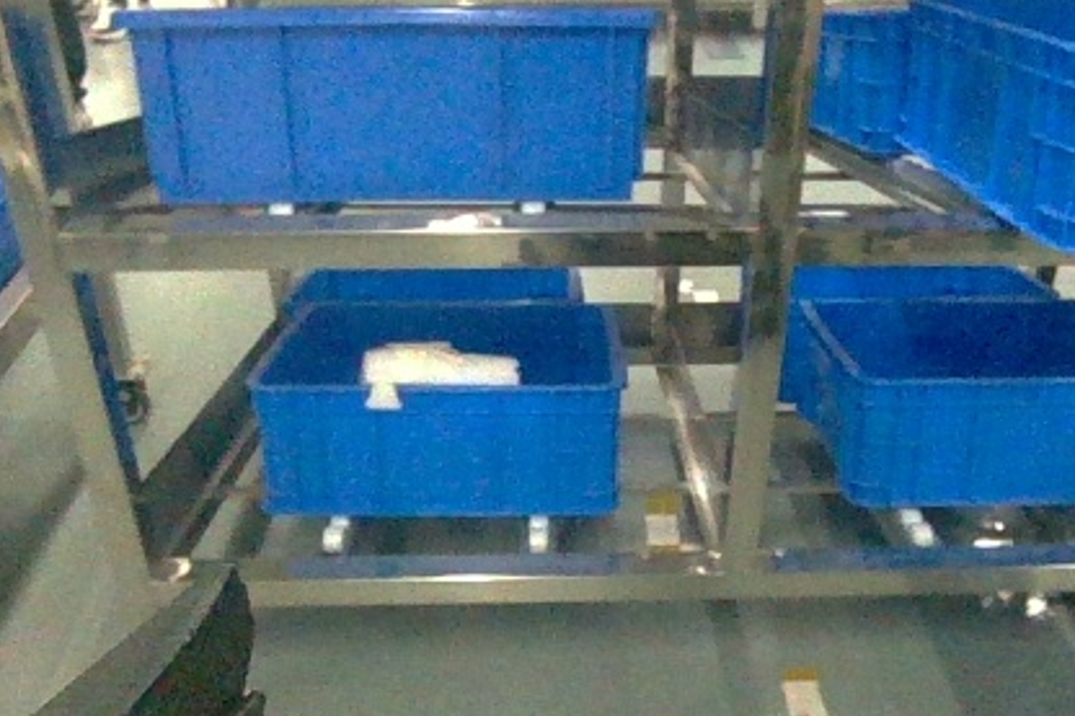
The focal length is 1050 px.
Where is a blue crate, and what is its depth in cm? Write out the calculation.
Pixel: (528, 448)
Edges: (259, 410), (618, 410)
Size in the image = 618 − 259 = 359 px
Physical size ≈ 39.8 cm
Depth = focal length × physical size / size in the image = 1050 × 39.8 / 359 = 116.4 cm
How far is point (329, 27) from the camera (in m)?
0.90
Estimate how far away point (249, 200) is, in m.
0.96
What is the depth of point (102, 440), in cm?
102.1
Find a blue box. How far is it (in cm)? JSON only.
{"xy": [952, 401], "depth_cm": 119.5}
